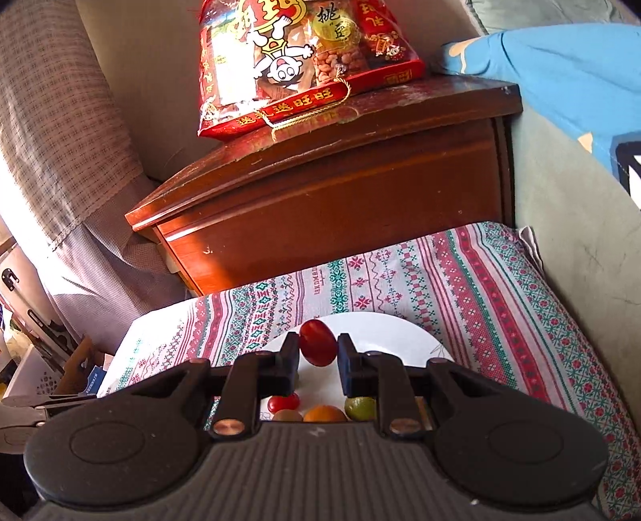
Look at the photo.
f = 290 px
At which pixel can you see a green fruit, and how far away, in cm? Write "missing" for anything that's not in the picture. -> (359, 406), 18.9 cm
Please determine whether the spot at pixel (357, 69) is closer to the camera than the plate. (yes/no)
Write "missing" for anything that's not in the picture. -> no
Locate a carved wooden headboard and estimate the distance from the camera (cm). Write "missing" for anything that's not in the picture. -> missing
What's the z-distance of the spot at pixel (238, 399) from the camera, in cm? Digits only. -> 6.8
Which is further off, the spot at pixel (399, 249) or the spot at pixel (162, 148)? -> spot at pixel (162, 148)
